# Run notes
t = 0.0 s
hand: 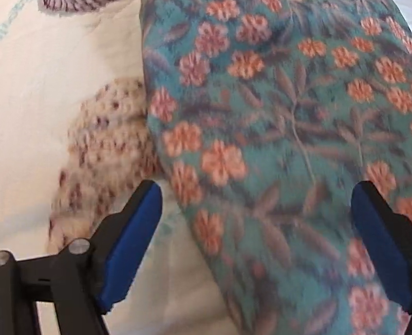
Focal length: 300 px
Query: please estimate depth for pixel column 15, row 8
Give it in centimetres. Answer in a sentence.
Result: Pixel column 15, row 8 sits about 20.0 centimetres away.
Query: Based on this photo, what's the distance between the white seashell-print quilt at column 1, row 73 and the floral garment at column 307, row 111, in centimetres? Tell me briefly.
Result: approx 20.4 centimetres
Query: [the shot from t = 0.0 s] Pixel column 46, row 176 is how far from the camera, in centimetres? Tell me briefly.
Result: 14.2 centimetres from the camera.
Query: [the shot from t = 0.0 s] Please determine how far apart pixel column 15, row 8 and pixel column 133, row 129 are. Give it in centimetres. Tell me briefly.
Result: About 18.1 centimetres, straight-line.
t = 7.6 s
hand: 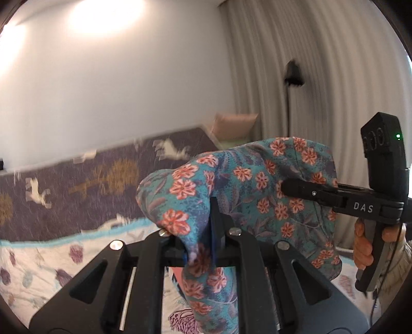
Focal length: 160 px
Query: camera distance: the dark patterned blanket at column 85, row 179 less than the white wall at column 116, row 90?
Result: yes
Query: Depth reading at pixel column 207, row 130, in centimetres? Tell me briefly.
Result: Estimated at 122.0 centimetres.
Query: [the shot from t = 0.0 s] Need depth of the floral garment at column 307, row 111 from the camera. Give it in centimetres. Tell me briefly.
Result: 14.7 centimetres or so.
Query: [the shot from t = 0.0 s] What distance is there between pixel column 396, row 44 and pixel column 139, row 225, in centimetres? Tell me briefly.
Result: roughly 20.1 centimetres
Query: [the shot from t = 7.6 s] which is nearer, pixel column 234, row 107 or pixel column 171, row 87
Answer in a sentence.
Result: It looks like pixel column 171, row 87 is nearer.
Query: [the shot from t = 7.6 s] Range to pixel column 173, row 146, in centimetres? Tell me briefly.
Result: 103.9 centimetres, roughly.
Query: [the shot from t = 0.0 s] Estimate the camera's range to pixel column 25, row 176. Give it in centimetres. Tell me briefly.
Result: About 14.1 centimetres.
